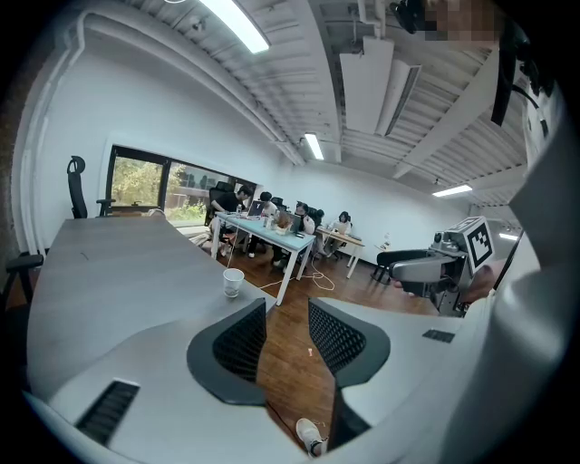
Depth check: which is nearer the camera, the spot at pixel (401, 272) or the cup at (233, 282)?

spot at pixel (401, 272)

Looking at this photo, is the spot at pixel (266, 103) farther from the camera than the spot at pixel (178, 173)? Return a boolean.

True

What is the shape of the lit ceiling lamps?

The lit ceiling lamps are long and rectangular.

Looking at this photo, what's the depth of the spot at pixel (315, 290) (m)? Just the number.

1.93

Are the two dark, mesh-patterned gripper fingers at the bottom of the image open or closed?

Open

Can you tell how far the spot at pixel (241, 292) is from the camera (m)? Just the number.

0.50

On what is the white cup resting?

On the grey table

